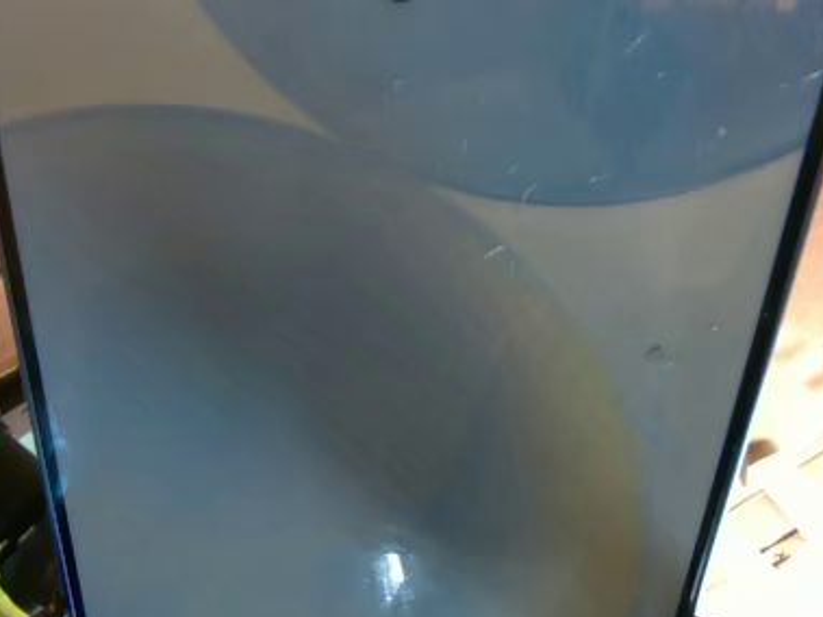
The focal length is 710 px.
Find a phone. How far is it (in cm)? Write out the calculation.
Pixel: (402, 227)
Edges: (27, 391), (756, 391)
Size in pixels = 756 - 27 = 729 px
Real size ~ 7.5 cm
Depth = focal length * real size / size in pixels = 710 * 7.5 / 729 = 7.3 cm
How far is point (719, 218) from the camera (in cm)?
6.5
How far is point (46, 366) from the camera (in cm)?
7.3
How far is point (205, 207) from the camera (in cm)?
6.6
